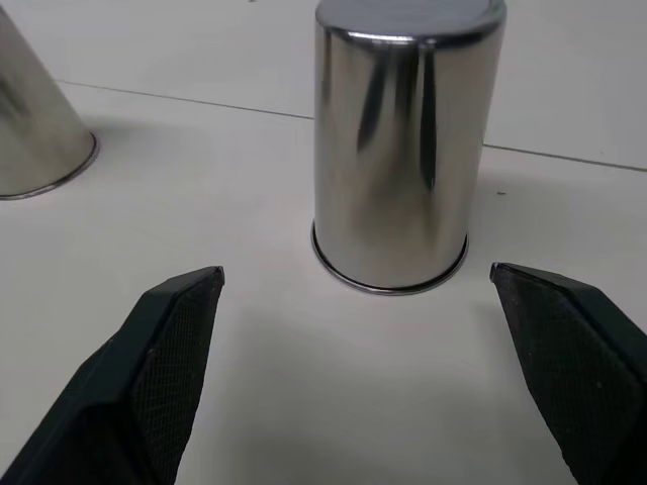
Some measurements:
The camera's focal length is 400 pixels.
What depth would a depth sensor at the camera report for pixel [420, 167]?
0.111 m
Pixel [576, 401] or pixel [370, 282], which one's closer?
pixel [576, 401]
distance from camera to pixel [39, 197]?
0.199 m
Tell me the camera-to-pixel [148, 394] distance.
0.061 m
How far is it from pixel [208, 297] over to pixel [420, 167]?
0.066 m
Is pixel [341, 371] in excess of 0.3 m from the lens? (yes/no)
no
